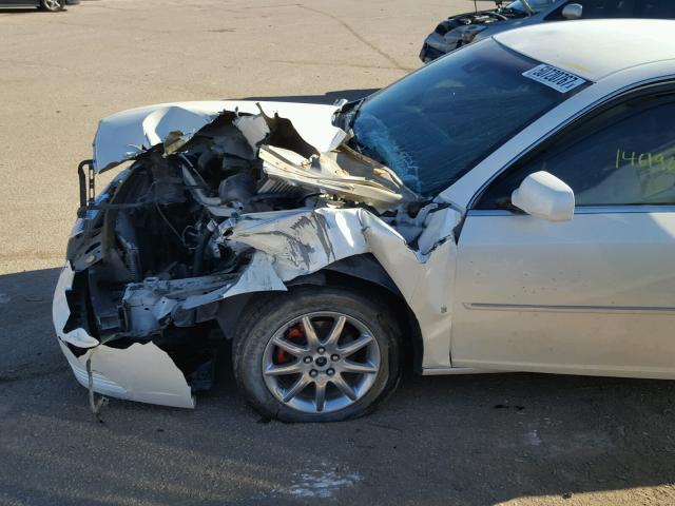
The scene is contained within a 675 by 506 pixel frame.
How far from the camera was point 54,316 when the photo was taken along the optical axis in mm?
3732

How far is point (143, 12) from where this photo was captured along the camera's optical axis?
57.9 ft

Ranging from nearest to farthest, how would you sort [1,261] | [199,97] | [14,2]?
[1,261] < [199,97] < [14,2]

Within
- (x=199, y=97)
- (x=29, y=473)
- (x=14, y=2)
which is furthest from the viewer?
(x=14, y=2)

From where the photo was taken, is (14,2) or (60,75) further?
(14,2)

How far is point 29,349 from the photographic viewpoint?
13.7 ft

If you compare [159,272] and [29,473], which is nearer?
[29,473]

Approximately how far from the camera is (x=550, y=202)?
10.2ft

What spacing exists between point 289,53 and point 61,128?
5.26 meters

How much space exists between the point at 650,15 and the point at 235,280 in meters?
7.00

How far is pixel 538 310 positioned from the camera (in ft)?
11.1

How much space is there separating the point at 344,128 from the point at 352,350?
143 cm

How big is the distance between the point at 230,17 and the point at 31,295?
13.2 m

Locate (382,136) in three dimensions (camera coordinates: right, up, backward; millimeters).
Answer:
(234, 607, -4164)

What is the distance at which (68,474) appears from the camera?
327cm

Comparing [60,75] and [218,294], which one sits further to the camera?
[60,75]

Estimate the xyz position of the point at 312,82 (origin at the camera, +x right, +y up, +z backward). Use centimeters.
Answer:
(-33, 227, -1065)

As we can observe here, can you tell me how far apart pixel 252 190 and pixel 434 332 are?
111 centimetres

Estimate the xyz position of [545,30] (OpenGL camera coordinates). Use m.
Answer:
(1.12, 1.20, -4.30)

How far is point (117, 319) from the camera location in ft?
12.3

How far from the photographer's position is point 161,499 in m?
3.16

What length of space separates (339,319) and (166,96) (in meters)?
6.77

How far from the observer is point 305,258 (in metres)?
3.32
